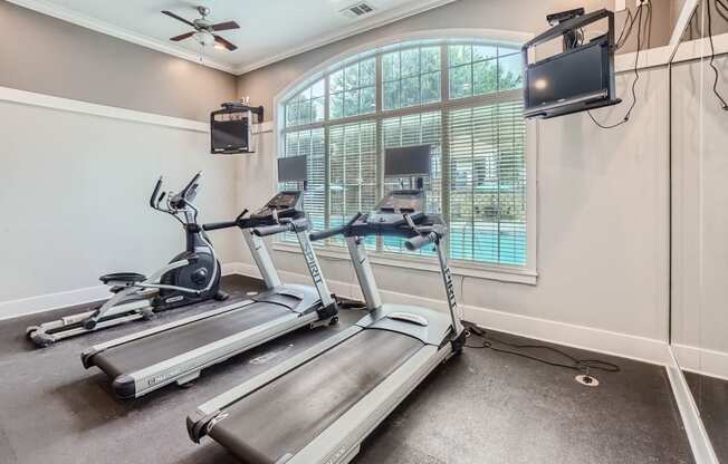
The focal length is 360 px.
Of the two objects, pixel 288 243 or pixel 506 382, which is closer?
pixel 506 382

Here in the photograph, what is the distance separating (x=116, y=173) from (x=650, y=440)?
19.6 feet

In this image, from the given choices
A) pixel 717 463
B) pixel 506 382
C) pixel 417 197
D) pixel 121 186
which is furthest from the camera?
pixel 121 186

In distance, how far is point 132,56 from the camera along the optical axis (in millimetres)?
4918

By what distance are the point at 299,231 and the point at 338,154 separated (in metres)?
1.64

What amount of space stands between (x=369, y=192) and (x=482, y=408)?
2.93 m

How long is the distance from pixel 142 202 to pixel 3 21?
7.71 ft

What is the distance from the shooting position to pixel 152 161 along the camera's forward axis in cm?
513

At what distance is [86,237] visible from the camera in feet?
14.9

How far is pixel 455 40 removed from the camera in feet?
12.9

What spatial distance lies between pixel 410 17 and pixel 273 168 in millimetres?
2955

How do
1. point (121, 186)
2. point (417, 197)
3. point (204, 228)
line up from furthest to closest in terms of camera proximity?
point (121, 186) > point (204, 228) > point (417, 197)

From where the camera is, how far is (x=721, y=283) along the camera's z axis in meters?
2.31

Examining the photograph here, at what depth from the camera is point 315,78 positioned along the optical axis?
5242 mm

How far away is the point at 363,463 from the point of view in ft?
5.91

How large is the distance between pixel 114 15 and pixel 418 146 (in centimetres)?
414

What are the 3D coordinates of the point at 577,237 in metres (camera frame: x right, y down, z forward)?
(1.90, 0.04, 3.19)

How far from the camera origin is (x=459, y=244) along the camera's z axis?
389 cm

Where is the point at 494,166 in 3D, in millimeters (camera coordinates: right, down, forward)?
(1323, -664, 3650)

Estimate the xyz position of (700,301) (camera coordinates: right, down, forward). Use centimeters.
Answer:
(235, 49, 250)

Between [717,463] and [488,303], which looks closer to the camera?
[717,463]

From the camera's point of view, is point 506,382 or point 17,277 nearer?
point 506,382

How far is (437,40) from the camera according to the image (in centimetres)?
406
